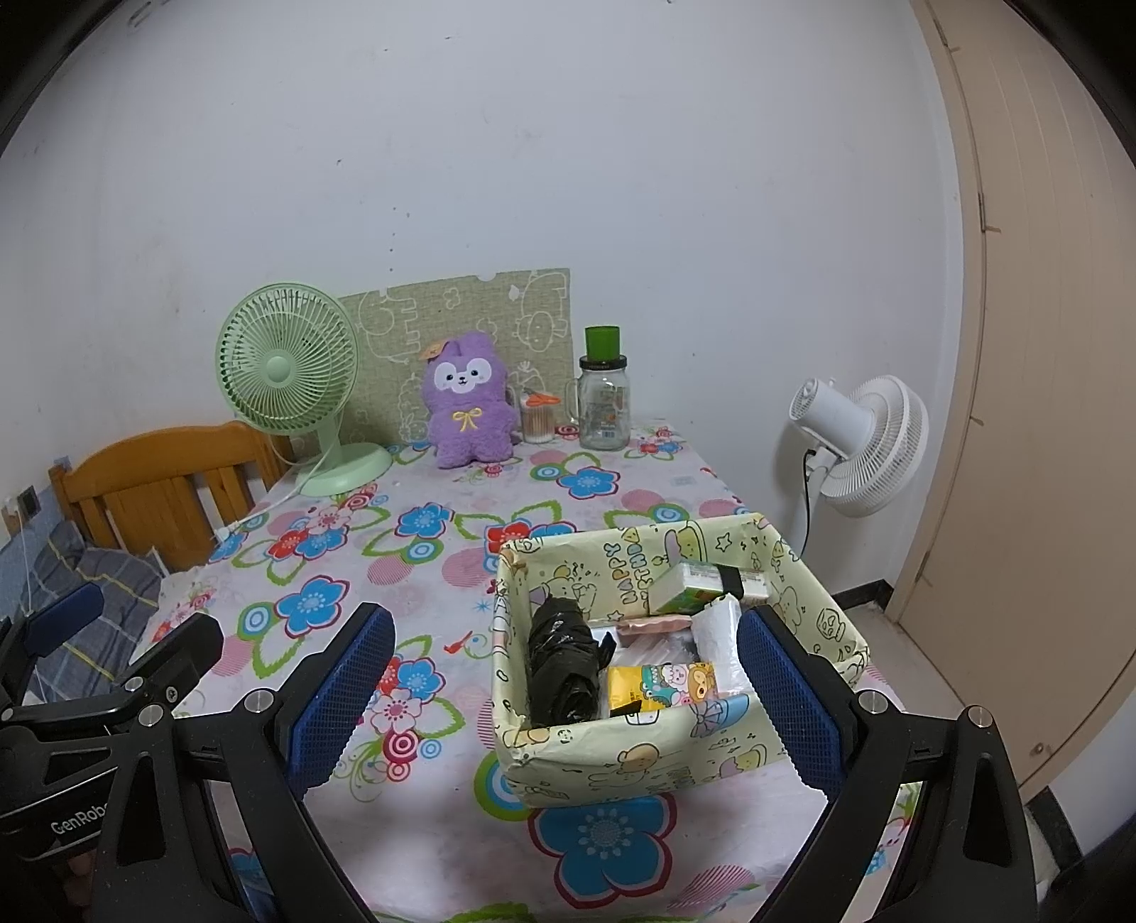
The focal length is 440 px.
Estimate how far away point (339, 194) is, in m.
0.551
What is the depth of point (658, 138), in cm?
57.5
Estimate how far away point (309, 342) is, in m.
0.474
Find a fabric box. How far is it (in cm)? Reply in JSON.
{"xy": [684, 745], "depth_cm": 16.8}
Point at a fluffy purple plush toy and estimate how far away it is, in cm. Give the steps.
Location: (475, 421)
Endpoints: (425, 404), (506, 393)
Span in the image = √((506 − 425)² + (404 − 393)²) = 82 px
True span ≈ 12.7 cm
Distance from the camera = focal length × true span / span in the image = 440 × 12.7 / 82 = 68.1 cm
